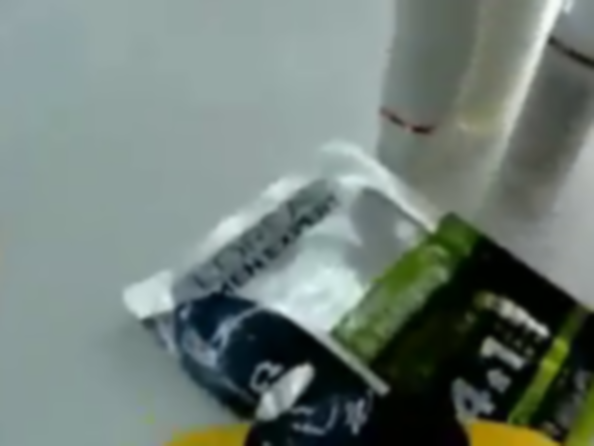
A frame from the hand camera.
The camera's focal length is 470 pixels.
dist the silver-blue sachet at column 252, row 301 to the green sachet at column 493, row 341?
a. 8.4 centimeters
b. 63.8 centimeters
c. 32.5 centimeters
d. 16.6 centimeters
a
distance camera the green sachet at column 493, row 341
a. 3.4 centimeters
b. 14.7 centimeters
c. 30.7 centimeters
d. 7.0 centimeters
b
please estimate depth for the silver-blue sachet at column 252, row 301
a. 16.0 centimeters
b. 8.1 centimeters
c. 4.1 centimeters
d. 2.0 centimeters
a
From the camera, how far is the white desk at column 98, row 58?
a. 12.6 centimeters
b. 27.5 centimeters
b
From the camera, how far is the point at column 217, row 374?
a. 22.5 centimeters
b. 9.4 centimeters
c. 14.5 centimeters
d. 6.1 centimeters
c
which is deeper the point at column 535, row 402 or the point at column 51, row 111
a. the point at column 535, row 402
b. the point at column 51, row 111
b
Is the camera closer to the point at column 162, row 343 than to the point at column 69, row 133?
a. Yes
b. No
a
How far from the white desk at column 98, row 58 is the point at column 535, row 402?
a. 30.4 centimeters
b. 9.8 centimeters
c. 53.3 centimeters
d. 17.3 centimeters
a
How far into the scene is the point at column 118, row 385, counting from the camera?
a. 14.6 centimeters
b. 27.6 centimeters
a
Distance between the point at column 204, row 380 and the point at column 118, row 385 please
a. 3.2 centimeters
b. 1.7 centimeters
a
